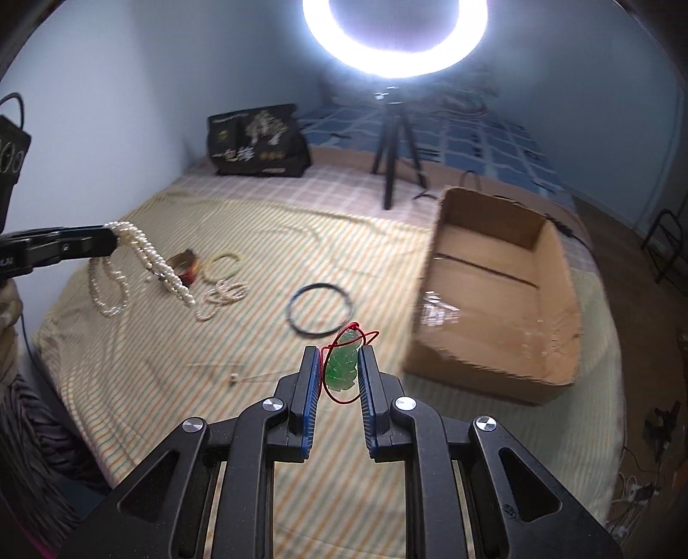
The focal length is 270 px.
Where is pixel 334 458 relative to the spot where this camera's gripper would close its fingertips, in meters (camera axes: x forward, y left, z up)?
(0.059, 0.004, -0.107)

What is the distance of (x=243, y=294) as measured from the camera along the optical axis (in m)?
0.306

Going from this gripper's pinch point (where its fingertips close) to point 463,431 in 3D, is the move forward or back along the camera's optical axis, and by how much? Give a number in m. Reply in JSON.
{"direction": "back", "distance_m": 0.064}

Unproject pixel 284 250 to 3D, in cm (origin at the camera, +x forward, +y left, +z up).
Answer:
(35.1, 7.3, 4.7)

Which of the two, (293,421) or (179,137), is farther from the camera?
(179,137)

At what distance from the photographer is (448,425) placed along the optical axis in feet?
0.225

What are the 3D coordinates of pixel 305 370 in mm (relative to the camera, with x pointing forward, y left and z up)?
(97, 13, -33)

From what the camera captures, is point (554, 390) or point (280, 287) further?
point (280, 287)

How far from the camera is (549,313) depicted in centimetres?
23.7

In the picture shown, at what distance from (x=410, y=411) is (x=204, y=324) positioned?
27.7 cm

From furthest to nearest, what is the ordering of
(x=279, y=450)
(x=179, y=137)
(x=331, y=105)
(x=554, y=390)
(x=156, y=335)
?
(x=331, y=105) > (x=179, y=137) > (x=156, y=335) > (x=554, y=390) > (x=279, y=450)

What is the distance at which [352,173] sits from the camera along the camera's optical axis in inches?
19.48

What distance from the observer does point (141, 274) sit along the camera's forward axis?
0.345 m

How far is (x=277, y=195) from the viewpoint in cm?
45.1

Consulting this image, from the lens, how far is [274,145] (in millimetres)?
462

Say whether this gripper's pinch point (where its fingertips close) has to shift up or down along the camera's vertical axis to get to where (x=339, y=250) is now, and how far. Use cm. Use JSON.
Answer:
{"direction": "up", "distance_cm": 8.3}

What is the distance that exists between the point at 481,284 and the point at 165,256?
462 millimetres

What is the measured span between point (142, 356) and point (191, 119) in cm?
62.0

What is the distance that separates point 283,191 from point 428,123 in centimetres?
69.4

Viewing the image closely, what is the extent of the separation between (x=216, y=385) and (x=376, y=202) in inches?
14.06

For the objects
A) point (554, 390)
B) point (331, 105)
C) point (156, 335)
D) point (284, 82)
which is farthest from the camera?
point (331, 105)

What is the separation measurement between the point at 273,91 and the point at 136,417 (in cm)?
101.6

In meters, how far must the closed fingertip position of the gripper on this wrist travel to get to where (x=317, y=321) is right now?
0.149

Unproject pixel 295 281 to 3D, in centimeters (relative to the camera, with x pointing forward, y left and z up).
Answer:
(31.4, 5.1, 0.5)

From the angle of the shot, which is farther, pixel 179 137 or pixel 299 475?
pixel 179 137

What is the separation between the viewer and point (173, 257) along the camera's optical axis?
336 mm

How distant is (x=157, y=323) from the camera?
285 mm
